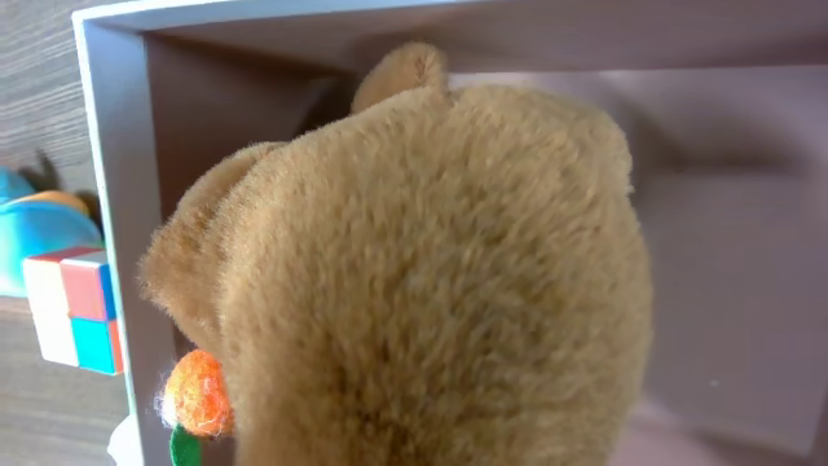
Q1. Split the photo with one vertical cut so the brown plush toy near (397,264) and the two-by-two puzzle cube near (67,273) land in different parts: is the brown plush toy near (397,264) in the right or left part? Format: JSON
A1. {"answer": "right"}

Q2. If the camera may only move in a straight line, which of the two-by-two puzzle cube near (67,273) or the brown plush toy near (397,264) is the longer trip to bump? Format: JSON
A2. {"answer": "the two-by-two puzzle cube"}

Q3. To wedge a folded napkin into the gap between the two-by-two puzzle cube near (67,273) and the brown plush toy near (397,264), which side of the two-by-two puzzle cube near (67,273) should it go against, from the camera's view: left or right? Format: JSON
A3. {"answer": "right"}

